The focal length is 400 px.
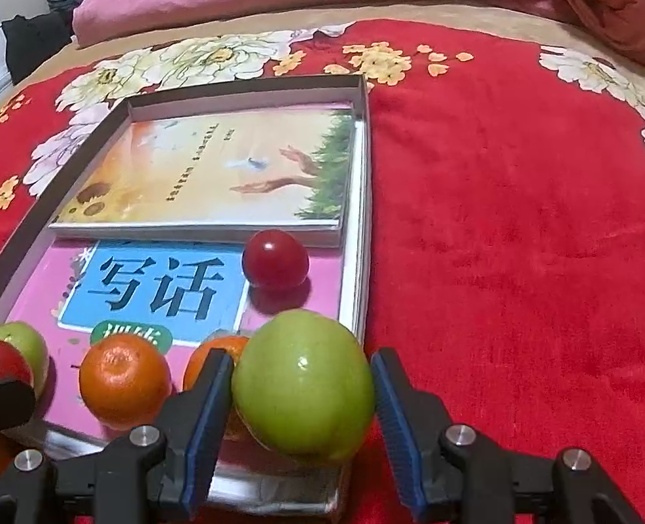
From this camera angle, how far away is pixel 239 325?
0.624 ft

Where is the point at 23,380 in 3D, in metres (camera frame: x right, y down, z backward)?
(-0.115, 0.047, -0.118)

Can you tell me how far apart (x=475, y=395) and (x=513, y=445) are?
28 mm

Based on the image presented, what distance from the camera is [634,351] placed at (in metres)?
0.151

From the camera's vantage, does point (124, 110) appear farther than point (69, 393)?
Yes

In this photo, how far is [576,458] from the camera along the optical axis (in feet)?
0.213

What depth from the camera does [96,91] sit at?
392mm

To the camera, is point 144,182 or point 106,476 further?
point 144,182

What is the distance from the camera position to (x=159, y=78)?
0.399 m

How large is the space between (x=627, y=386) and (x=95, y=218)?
323mm

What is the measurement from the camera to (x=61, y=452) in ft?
0.450

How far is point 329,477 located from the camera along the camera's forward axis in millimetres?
113

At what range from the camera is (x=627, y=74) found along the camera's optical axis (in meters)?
0.359

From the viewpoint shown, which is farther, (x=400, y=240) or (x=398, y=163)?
(x=398, y=163)

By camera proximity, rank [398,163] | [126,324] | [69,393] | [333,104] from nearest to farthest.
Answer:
[69,393]
[126,324]
[398,163]
[333,104]

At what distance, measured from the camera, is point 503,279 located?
0.188m

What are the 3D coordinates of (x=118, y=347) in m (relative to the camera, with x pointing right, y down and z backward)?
(-0.084, 0.036, -0.148)

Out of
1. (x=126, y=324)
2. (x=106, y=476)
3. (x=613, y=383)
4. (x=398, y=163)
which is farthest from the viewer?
(x=398, y=163)

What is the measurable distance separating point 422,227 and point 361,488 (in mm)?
138

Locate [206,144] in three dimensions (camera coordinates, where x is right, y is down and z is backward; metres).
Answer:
(-0.088, -0.090, -0.288)

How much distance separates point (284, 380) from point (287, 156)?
19.5 cm

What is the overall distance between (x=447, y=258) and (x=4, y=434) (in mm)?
246

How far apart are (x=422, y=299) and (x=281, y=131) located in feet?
0.569
